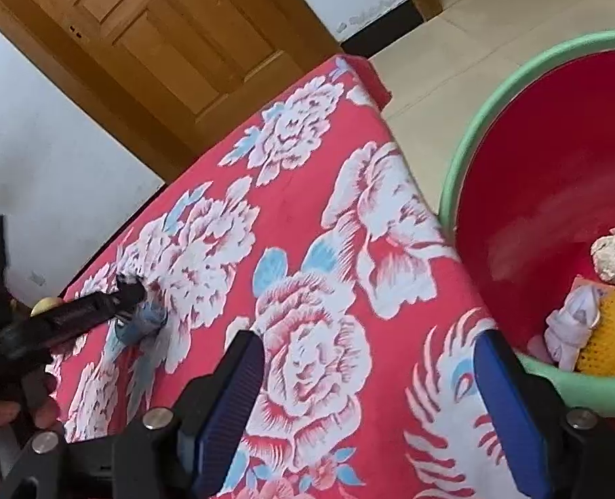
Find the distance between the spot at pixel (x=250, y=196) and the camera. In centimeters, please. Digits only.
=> 34.9
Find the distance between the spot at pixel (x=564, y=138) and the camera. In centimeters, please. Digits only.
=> 27.2
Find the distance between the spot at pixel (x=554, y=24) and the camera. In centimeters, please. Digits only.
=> 101.1
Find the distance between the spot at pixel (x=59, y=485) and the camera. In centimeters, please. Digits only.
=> 6.1
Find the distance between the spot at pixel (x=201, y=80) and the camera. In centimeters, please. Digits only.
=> 175.1
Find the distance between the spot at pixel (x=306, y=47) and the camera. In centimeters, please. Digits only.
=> 168.7
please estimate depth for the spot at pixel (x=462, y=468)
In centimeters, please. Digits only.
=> 13.5
